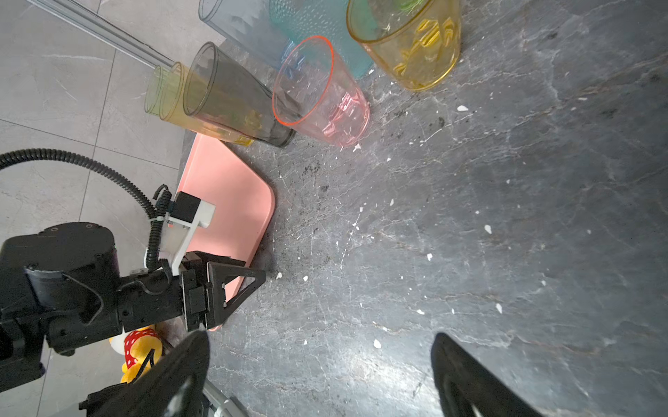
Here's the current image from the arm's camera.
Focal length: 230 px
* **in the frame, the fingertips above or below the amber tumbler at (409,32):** below
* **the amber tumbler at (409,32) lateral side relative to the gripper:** right
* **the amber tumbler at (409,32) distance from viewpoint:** 16.8 cm
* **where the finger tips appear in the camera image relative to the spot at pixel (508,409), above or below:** above
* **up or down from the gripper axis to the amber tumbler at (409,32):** up
